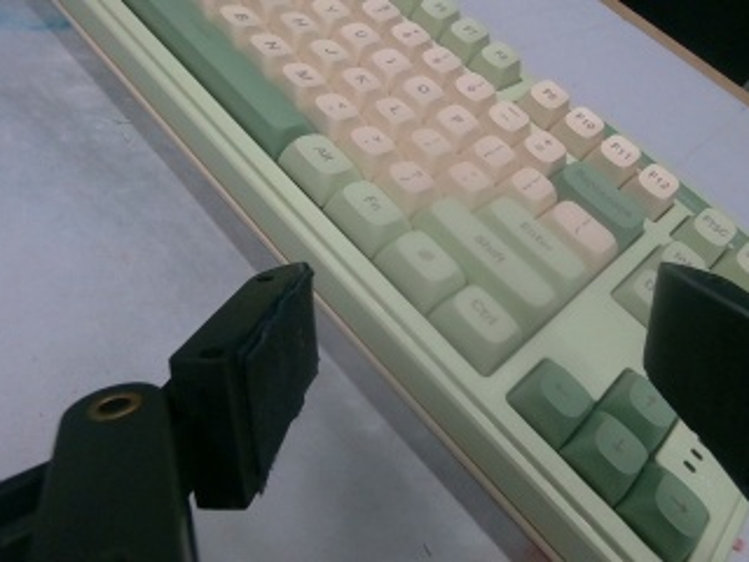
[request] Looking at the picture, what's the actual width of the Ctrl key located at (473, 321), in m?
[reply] 0.021 m
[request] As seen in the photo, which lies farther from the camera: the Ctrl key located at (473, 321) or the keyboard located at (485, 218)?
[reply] the keyboard
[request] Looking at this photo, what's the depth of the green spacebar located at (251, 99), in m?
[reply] 0.164 m
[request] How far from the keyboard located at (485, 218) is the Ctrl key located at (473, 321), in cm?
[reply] 4.3 cm
